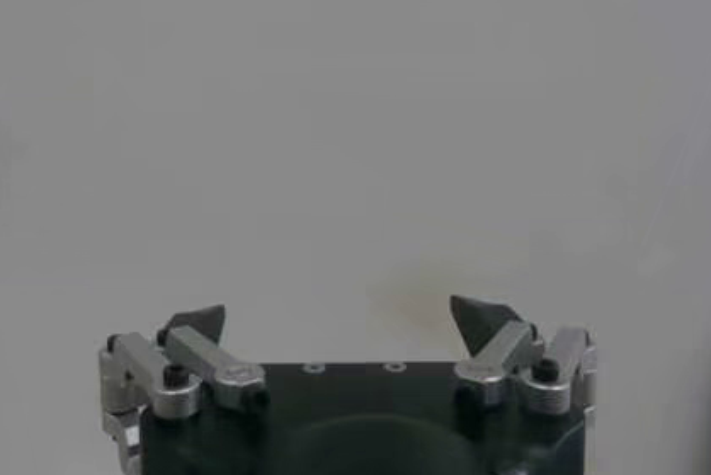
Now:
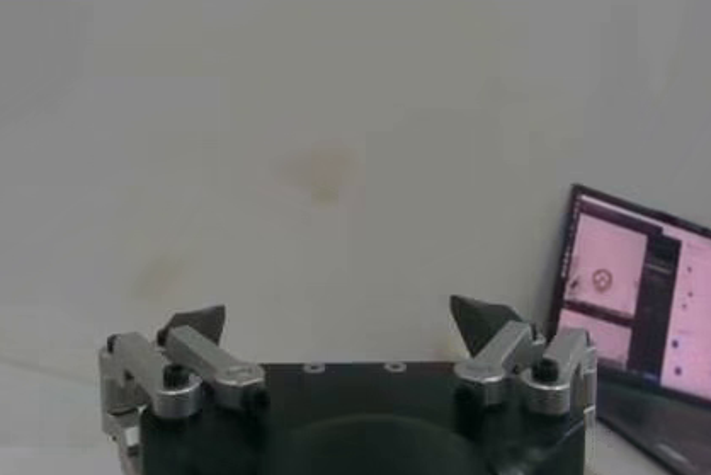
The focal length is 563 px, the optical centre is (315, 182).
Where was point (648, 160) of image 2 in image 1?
out of view
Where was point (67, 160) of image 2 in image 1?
[147, 296]
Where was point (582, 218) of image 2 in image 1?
out of view
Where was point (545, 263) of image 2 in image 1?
[709, 405]
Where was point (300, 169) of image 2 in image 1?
[402, 298]
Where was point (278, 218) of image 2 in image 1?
[379, 357]
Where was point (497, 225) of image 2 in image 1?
[643, 359]
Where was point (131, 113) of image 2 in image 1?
[215, 242]
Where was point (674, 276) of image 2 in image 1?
out of view
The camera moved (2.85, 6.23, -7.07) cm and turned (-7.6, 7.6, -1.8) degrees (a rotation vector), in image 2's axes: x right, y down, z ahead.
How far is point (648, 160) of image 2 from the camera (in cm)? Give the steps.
Same point in image 1: out of view, so can't triangulate
Estimated depth ≈ 79.2 cm
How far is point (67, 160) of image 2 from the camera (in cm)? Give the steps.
Same point in image 1: (147, 296)
Lens distortion: small
Corrected for the turn = (147, 296) rotated by (7.6, -7.6, 1.8) degrees = (63, 217)
Parallax in y = 217 − 160 = 57 px
Pixels from centre = 217 − 182 = 35 px
Depth = (focal length × move down − pixels from centre × move ahead) / parallax = (563 × 6.23 − 35 × (-7.07)) / 57 = (3507.49 − (-247.45)) / 57 = 3754.94 / 57 = 65.9 cm
